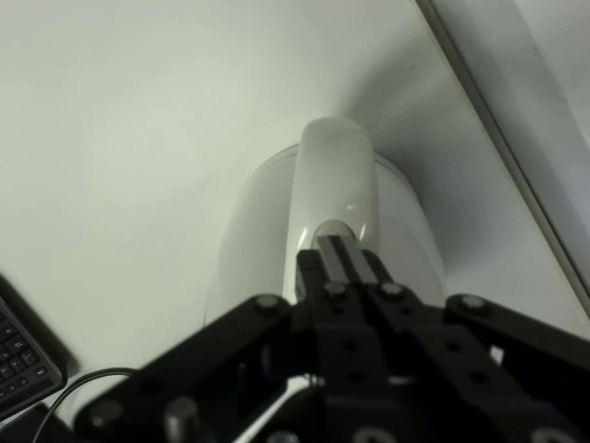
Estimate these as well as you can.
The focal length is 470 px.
[request] camera to the spot at (101, 285) distance pls
Answer in a sentence.
[reply] The spot at (101, 285) sits about 19.4 inches away.
[request] Give me the range from the camera to the spot at (159, 237). Tell me briefly.
[reply] Depth: 18.3 inches.
[request] Estimate depth: the spot at (5, 55). Tell me briefly.
[reply] Maybe 16.0 inches.
